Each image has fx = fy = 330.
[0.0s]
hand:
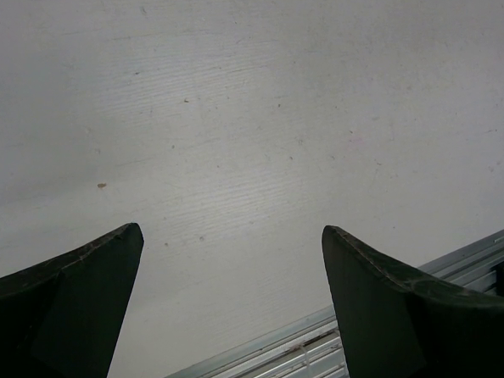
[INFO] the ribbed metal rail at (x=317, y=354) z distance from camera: 411 millimeters
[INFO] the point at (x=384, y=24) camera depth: 374 millimeters
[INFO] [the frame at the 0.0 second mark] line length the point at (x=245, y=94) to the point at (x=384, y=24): 184 millimeters
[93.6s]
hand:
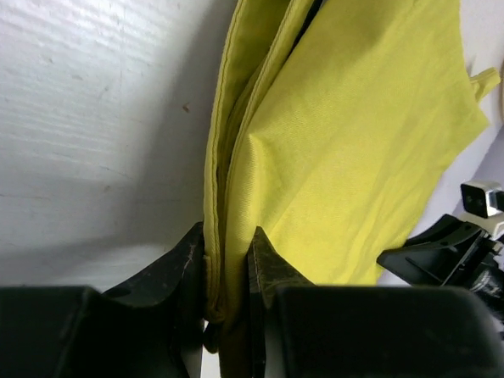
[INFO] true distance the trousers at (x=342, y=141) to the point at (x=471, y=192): 309 millimeters
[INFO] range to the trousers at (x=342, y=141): 207 millimeters
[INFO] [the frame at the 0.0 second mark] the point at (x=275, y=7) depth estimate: 323 millimeters
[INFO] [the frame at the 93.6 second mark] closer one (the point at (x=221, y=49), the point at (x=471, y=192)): the point at (x=221, y=49)
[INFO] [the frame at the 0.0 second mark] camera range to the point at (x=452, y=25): 413 millimeters
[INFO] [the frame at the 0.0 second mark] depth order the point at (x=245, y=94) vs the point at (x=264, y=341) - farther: the point at (x=264, y=341)
